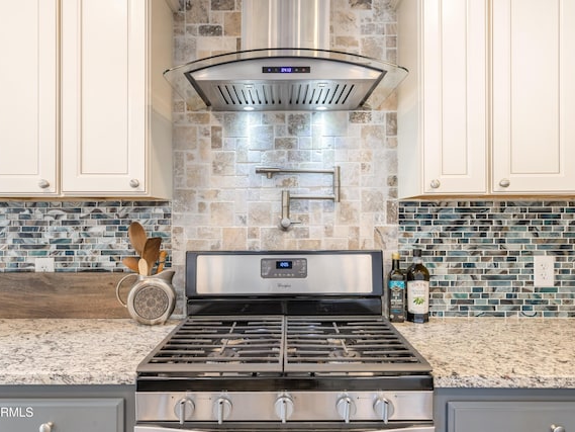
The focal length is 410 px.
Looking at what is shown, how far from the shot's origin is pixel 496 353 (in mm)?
1323

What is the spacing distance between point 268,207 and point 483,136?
93cm

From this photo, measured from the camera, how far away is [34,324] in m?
1.70

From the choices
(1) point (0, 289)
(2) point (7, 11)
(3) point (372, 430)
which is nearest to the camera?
(3) point (372, 430)

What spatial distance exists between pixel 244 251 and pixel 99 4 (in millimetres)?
1106

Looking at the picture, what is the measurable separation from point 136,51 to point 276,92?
1.78 feet

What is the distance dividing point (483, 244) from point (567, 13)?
952mm

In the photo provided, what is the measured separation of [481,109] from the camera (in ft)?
5.03

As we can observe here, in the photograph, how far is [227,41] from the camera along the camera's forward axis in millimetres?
1862

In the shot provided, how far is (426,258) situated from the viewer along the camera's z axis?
1852 millimetres

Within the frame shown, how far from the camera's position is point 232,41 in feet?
6.11

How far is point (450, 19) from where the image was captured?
1.53m

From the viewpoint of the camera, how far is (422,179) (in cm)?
155

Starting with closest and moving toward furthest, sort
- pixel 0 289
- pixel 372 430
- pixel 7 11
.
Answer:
pixel 372 430 < pixel 7 11 < pixel 0 289

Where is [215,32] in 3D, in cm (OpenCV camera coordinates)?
(-33, -84, 186)

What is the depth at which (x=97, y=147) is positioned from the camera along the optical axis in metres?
1.53

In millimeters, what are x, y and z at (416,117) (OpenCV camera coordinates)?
(502, -381, 1585)

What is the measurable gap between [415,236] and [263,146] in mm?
809

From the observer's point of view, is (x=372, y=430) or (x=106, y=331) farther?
(x=106, y=331)

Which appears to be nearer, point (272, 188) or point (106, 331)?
point (106, 331)

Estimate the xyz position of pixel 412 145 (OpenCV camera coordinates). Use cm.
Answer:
(50, -28, 164)

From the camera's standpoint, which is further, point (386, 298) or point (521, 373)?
point (386, 298)

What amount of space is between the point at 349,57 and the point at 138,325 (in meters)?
1.32
